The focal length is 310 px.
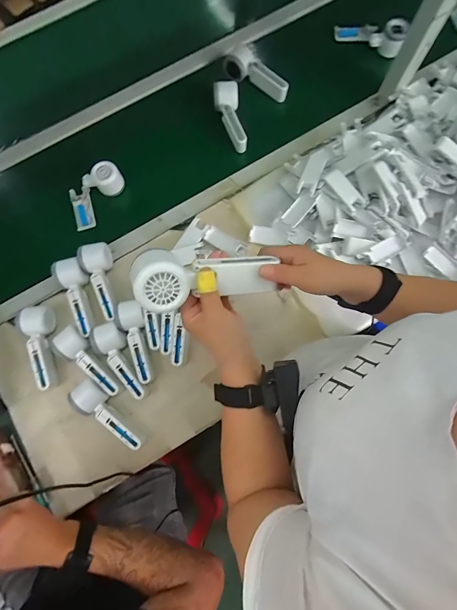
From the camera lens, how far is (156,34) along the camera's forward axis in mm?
848

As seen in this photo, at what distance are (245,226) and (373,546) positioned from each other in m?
0.598

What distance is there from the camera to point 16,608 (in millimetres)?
679

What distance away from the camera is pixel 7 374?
64.7cm

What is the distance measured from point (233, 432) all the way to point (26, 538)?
320 mm

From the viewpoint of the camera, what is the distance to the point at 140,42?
2.845 feet

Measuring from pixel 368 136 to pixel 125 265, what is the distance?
0.585 m

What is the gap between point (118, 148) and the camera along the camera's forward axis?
2.366 feet

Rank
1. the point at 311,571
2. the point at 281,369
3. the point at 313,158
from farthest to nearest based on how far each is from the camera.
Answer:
the point at 313,158
the point at 281,369
the point at 311,571

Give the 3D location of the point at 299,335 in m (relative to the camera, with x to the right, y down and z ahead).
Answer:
(0.146, 0.062, 0.646)

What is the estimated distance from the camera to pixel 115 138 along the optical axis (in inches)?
27.72

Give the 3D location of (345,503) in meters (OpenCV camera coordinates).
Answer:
(0.079, 0.134, 0.213)

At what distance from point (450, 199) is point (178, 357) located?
0.645m

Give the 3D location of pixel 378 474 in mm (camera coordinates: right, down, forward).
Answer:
(100, 113, 210)

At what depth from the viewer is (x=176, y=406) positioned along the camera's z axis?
635 mm

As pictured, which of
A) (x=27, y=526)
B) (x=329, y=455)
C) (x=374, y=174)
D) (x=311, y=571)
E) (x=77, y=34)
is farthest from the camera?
(x=77, y=34)

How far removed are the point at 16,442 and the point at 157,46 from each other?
1.049 m

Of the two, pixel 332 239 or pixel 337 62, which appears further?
pixel 337 62

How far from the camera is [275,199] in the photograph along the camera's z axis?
69.1 centimetres

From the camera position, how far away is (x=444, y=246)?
2.073 feet

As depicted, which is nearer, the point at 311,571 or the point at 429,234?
the point at 311,571

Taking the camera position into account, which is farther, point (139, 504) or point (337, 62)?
point (337, 62)

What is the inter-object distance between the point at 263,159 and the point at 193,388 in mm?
528
